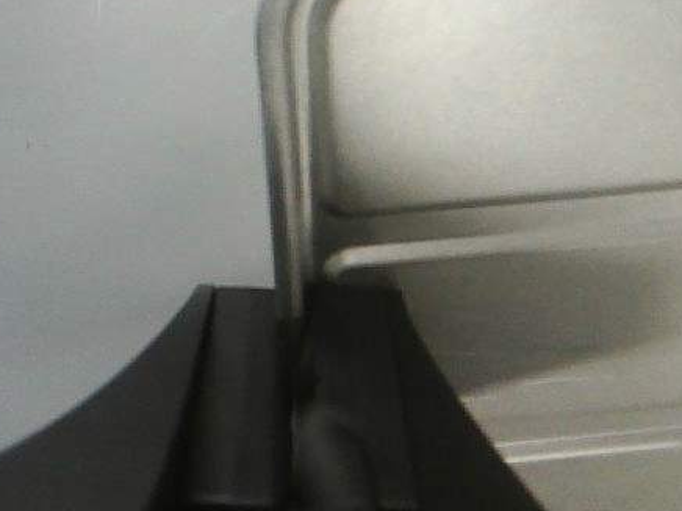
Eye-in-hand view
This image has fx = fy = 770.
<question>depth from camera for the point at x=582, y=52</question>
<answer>11.2 centimetres.</answer>
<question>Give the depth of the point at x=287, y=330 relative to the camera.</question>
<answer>10.7 centimetres.</answer>
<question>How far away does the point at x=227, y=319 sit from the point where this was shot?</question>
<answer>10.7 centimetres.</answer>
